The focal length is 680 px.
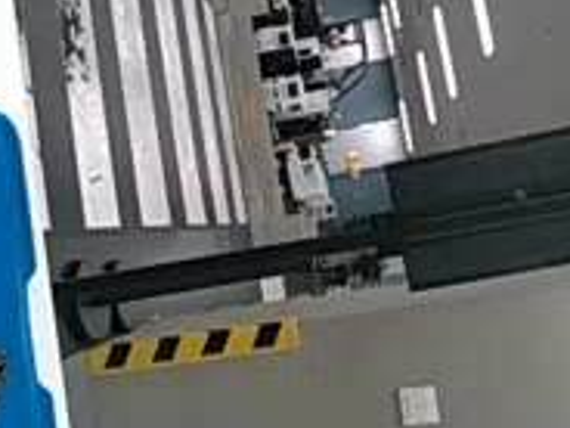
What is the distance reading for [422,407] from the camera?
7.896 feet

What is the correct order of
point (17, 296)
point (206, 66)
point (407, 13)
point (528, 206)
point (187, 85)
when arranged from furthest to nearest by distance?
1. point (407, 13)
2. point (206, 66)
3. point (187, 85)
4. point (528, 206)
5. point (17, 296)

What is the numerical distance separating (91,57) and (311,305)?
1.502 meters

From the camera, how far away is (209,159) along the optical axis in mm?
5381

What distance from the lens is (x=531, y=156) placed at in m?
1.741

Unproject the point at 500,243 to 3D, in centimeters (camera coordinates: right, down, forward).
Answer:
(54.2, 7.1, 174.1)

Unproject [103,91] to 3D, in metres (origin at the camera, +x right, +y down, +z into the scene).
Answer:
(-0.873, -0.589, 3.160)

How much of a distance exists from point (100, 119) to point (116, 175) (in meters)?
0.284

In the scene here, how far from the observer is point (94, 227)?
2.823 meters

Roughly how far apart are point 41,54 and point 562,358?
2.176 m

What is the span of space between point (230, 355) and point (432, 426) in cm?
74.1

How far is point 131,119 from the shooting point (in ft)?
11.460

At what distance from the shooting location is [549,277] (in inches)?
97.86

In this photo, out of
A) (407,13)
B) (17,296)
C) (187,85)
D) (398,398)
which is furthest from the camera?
(407,13)

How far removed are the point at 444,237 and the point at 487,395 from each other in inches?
36.75

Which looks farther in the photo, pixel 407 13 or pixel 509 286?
pixel 407 13

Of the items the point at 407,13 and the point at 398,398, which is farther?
the point at 407,13

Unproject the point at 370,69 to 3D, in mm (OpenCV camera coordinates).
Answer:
(944, -1618, 7480)

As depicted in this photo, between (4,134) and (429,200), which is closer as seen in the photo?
(4,134)

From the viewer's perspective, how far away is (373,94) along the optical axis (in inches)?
294.71

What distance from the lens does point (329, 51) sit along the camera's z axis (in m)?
7.400

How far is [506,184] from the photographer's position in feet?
5.627

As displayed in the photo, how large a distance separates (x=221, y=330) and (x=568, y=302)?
121.3 centimetres
